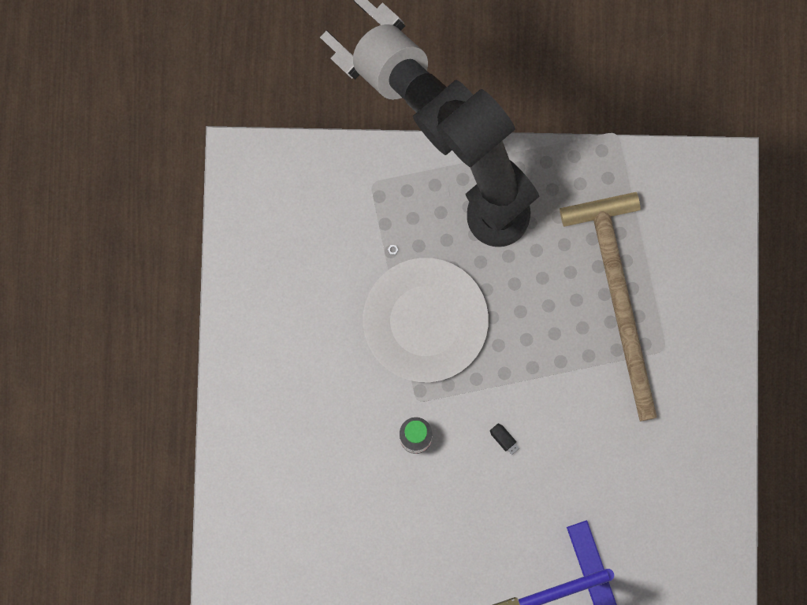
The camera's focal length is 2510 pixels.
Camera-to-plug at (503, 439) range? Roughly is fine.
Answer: 348 cm
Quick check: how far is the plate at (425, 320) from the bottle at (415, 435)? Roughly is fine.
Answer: 20 cm
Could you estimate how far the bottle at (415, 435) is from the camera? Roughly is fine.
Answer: 338 cm
